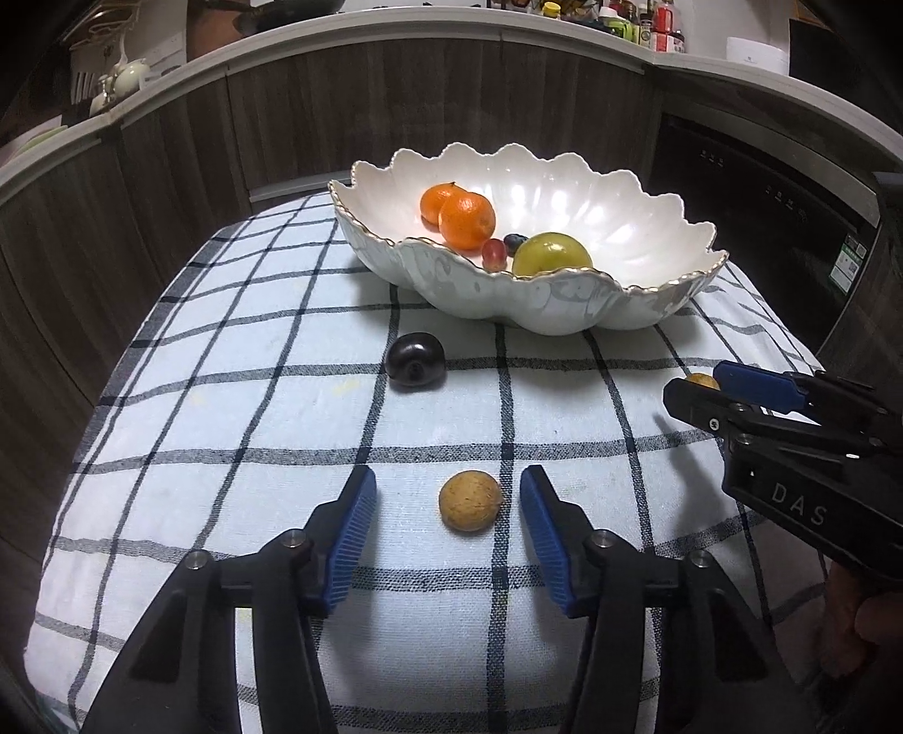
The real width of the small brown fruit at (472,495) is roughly 2.2 cm.
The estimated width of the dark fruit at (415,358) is 2.8 cm.
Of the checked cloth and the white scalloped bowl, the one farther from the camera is the white scalloped bowl.
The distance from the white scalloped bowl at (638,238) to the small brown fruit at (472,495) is 26.7 cm.
